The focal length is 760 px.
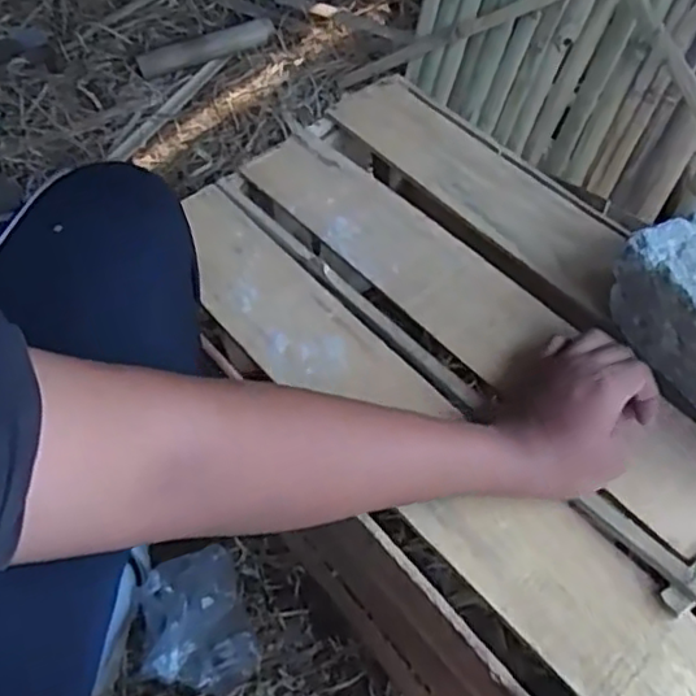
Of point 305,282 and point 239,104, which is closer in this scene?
point 305,282

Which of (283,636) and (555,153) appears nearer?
(283,636)

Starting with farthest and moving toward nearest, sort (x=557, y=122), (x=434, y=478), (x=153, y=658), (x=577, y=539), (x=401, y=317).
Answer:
(x=557, y=122) > (x=153, y=658) > (x=401, y=317) > (x=577, y=539) > (x=434, y=478)

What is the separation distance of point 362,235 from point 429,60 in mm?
509

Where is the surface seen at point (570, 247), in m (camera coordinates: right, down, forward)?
(0.204, -0.094, 0.689)

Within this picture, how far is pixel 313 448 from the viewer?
42.1 centimetres

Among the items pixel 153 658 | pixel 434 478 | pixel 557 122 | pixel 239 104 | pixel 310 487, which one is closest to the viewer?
pixel 310 487

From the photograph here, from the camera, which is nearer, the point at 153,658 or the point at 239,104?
the point at 153,658

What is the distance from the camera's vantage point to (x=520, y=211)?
71.8 centimetres

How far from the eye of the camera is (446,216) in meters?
0.716

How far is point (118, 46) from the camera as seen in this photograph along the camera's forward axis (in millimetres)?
1231

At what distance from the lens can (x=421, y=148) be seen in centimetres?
74.6

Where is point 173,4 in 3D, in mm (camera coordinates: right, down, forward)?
(-313, -613, 1283)

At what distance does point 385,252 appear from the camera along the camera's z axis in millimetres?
686

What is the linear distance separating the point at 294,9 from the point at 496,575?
101.5 cm

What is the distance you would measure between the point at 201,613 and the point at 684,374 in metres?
0.485

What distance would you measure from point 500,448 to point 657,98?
66.5 cm

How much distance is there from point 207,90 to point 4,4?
0.417 meters

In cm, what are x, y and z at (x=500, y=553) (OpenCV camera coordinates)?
(10.4, 13.7, 54.8)

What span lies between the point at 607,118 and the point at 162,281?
2.242ft

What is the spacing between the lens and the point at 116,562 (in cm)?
56.0

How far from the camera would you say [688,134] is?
0.953 meters

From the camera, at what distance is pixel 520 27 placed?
39.29 inches
